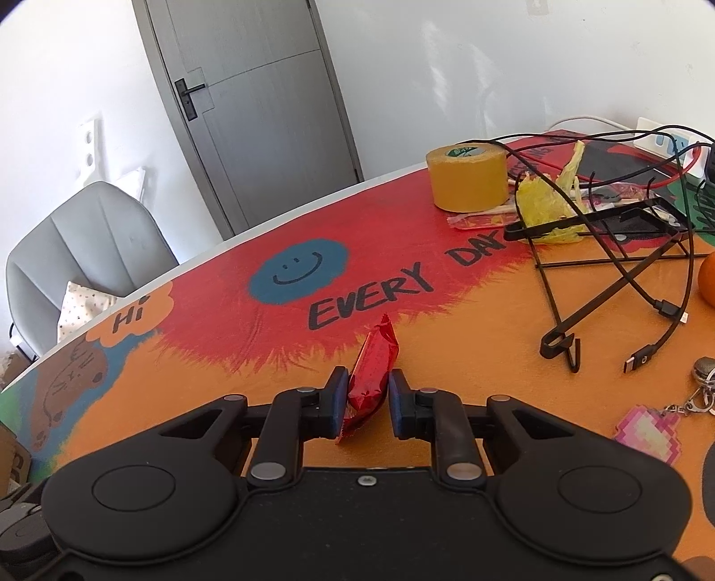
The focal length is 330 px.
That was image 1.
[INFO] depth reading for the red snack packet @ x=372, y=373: 13.5 centimeters.
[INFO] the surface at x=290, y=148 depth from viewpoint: 162.1 centimeters.
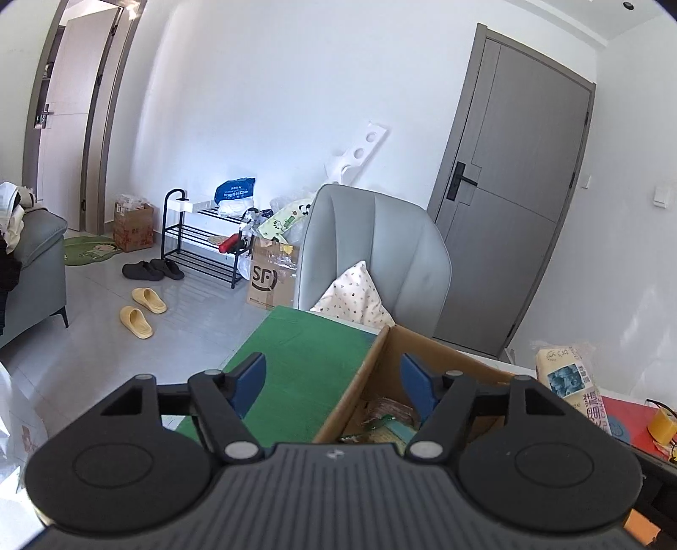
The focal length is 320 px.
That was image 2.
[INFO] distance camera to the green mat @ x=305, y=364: 36.7 centimeters.
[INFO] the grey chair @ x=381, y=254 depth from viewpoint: 88.0 centimeters.
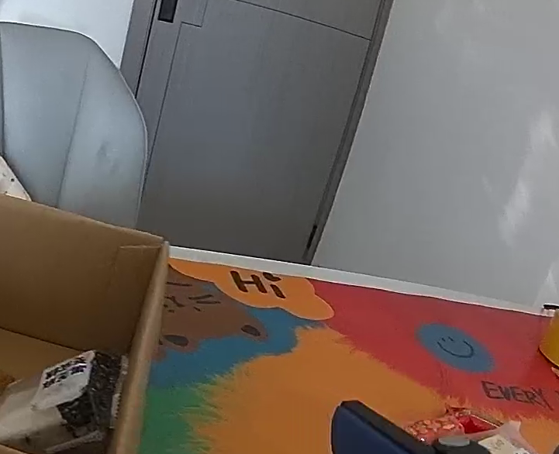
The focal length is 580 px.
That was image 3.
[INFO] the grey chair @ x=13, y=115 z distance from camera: 86.1 centimeters.
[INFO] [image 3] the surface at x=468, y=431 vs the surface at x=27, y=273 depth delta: 7.6 centimeters.
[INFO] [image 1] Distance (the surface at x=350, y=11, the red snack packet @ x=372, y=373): 144.9 centimeters.
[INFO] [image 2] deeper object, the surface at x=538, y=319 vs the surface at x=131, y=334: The surface at x=538, y=319.
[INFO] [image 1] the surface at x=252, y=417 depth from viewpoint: 8.7 centimeters.
